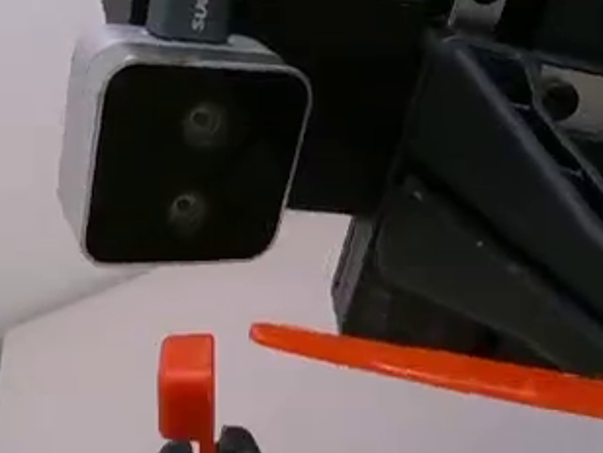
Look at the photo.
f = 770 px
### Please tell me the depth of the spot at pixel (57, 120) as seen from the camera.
Around 85.5 centimeters.

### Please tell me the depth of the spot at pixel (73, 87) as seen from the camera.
Around 13.7 centimeters.

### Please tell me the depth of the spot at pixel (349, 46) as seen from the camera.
Around 15.7 centimeters.

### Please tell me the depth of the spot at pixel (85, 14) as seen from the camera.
Around 81.4 centimeters.

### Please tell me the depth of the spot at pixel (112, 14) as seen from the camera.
Around 15.0 centimeters.

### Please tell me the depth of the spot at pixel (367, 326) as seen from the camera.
Around 16.5 centimeters.

